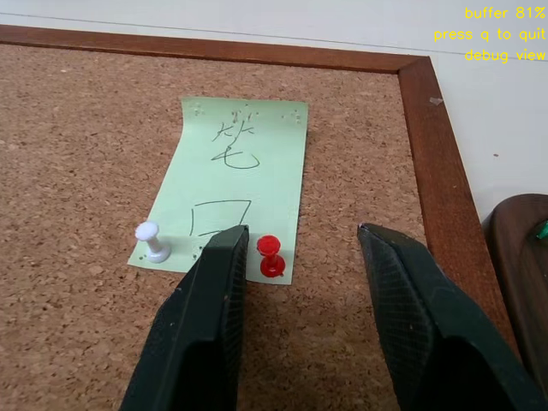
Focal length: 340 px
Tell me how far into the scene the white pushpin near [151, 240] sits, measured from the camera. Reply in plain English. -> It's roughly 3.8 inches from the lens.
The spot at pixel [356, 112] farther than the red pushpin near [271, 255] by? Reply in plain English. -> 2.3 inches more distance.
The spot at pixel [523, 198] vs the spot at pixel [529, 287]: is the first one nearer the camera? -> no
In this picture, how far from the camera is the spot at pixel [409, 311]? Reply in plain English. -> Somewhere near 2.6 inches.
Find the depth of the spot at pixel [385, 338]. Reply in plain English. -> Its depth is about 3.2 inches.
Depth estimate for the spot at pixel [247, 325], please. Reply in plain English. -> It's roughly 3.6 inches from the lens.
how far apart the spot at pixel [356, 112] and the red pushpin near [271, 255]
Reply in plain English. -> Straight line: 3.5 inches.
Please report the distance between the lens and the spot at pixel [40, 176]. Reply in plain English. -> Looks like 4.9 inches.
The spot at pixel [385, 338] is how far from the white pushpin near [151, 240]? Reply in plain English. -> Roughly 2.6 inches.
